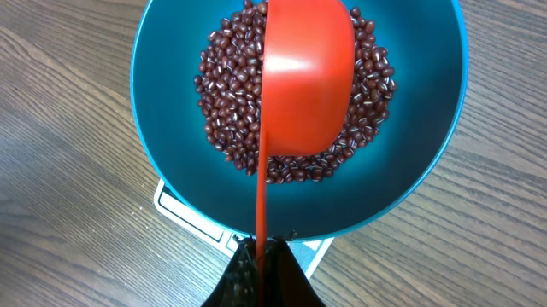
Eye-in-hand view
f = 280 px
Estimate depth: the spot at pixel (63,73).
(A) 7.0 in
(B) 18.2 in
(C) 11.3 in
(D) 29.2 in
C
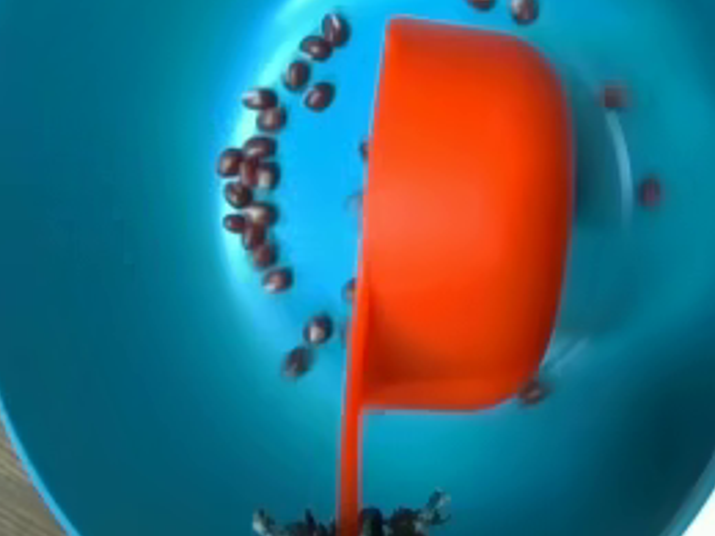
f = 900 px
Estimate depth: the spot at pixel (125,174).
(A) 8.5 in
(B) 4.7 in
A
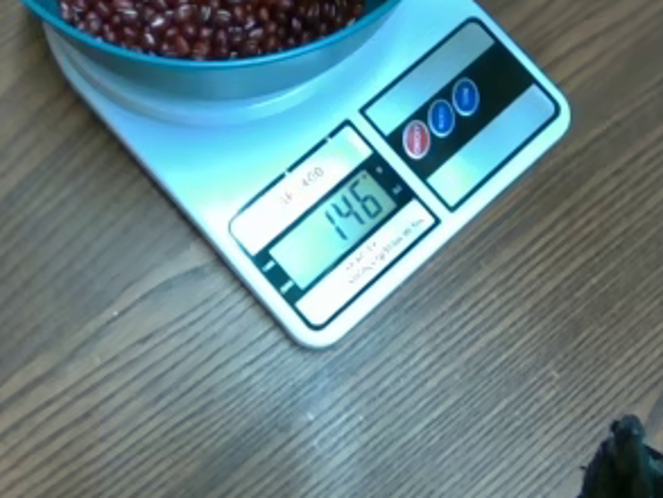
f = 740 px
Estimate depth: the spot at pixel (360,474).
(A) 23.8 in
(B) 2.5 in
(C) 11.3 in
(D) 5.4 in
C
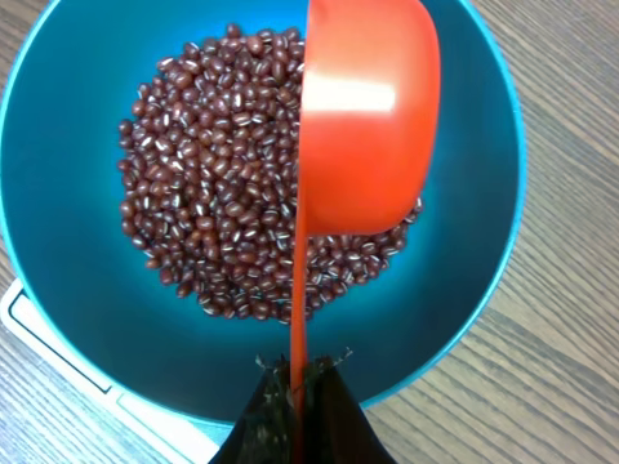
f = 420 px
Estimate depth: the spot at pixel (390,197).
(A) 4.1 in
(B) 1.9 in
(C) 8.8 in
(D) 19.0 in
A
